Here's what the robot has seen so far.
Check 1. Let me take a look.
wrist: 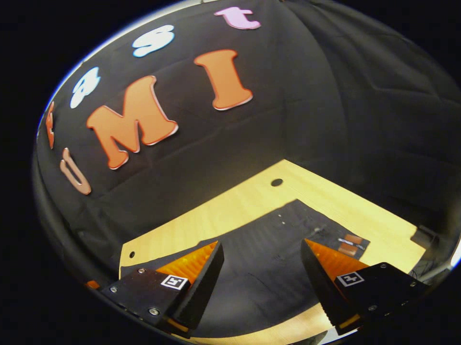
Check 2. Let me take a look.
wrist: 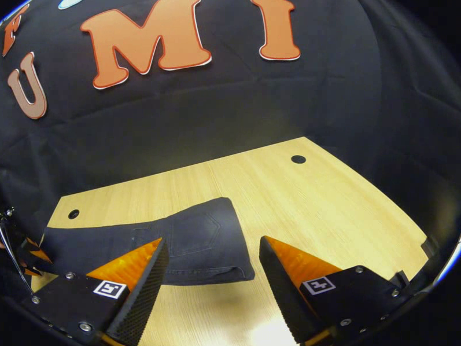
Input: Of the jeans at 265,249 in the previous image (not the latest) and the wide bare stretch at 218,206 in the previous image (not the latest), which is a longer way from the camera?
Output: The wide bare stretch sits farther back.
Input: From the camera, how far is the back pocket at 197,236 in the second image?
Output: About 36.0 centimetres from the camera.
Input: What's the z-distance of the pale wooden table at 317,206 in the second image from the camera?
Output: It's 43.2 centimetres away.
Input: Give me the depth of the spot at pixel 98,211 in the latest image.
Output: 48.5 centimetres or so.
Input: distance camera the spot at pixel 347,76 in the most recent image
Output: The camera is 54.2 centimetres from the spot at pixel 347,76 in the most recent image.
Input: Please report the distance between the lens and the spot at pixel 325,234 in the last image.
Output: The spot at pixel 325,234 in the last image sits about 36.0 centimetres away.
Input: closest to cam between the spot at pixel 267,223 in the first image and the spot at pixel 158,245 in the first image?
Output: It's the spot at pixel 267,223 in the first image.
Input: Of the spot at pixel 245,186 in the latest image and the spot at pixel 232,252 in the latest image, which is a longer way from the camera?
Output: The spot at pixel 245,186 in the latest image is further away.
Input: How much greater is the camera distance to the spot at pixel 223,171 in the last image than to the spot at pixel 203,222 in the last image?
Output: Something like 20.4 centimetres.
